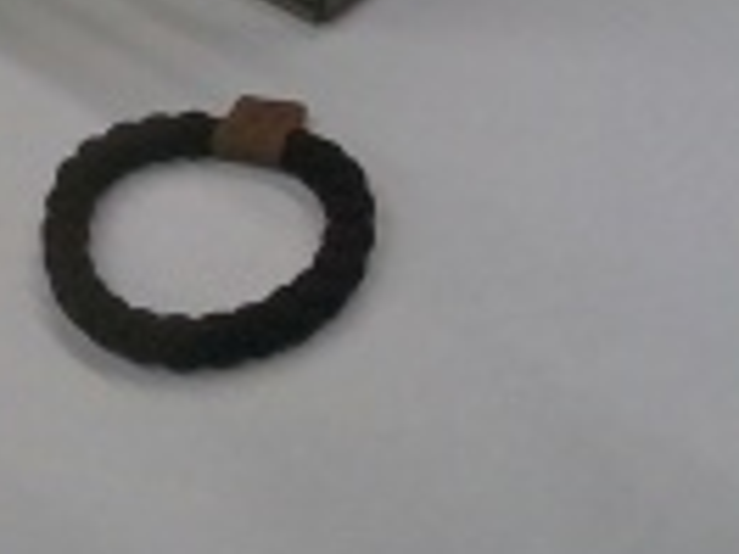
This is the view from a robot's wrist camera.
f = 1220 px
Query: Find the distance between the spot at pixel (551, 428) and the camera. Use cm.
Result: about 19.4 cm
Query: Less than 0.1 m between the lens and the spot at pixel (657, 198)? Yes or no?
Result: no
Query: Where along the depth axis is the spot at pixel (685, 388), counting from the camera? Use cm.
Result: about 19.9 cm
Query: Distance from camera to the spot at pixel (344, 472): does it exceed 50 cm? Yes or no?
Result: no
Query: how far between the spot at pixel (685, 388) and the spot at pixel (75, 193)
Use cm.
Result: about 10.6 cm
